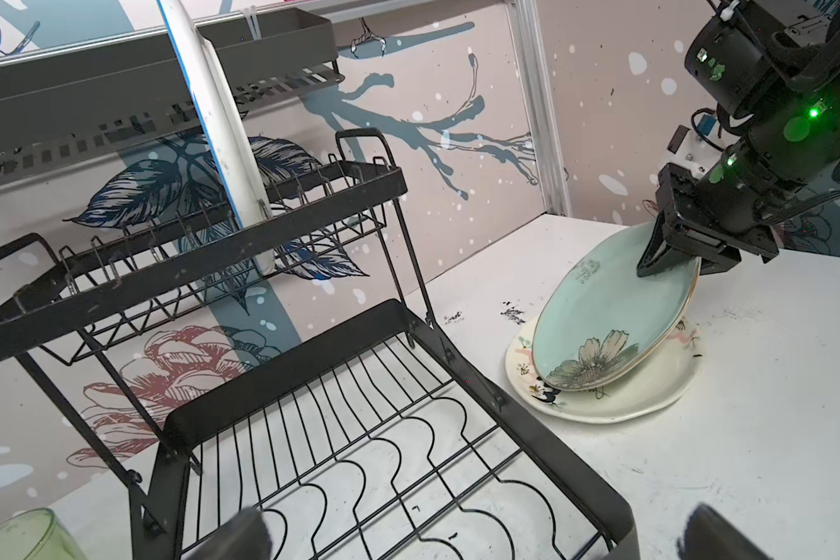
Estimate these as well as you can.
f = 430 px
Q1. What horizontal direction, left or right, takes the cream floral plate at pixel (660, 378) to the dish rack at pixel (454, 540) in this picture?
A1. left

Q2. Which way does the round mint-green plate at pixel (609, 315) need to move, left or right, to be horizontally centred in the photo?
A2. left

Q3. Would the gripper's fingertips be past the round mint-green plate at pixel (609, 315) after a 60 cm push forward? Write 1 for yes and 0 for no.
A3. 1

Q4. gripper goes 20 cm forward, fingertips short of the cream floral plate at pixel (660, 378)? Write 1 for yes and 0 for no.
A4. 1

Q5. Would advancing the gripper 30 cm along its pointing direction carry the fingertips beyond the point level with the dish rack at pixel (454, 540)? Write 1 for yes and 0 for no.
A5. 1

